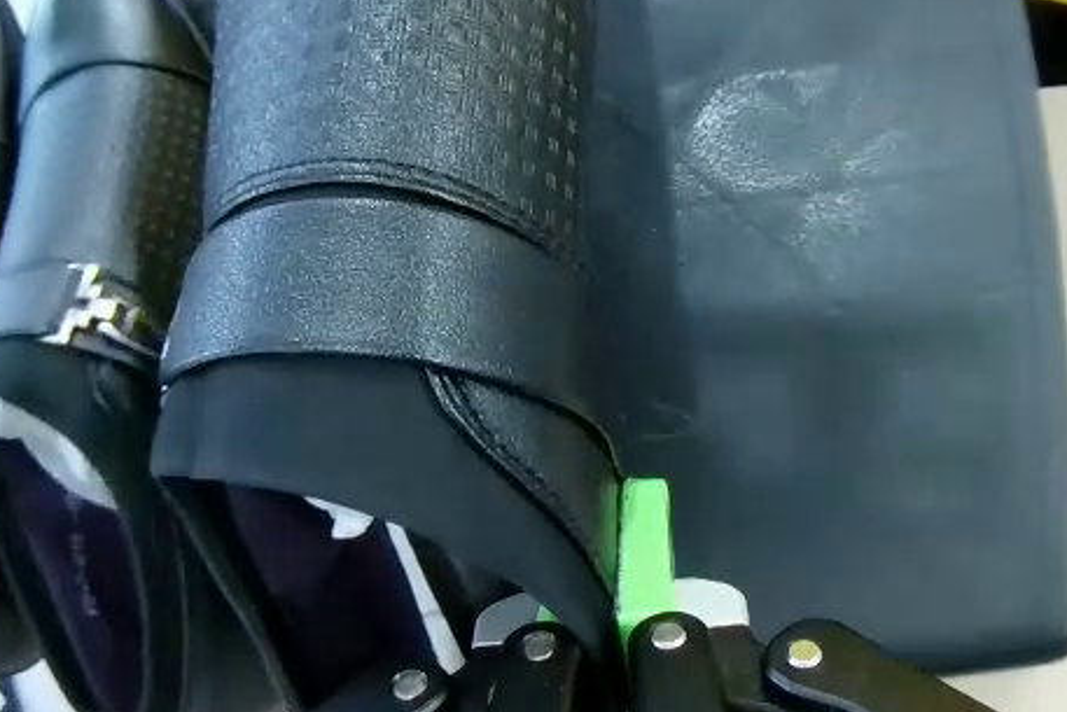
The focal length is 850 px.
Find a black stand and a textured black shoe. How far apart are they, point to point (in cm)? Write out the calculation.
Black stand: at (846, 262), depth: about 22.3 cm
Textured black shoe: at (402, 171), depth: about 11.0 cm
Offset in the image plane: about 9.2 cm
Depth offset = 22.3 - 11.0 = 11.3 cm
Total distance = sqrt(offset in the image plane^2 + depth offset^2) = sqrt(9.2^2 + 11.3^2) = 14.6 cm
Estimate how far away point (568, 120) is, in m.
0.132
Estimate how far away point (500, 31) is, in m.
0.124
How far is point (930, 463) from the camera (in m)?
0.220
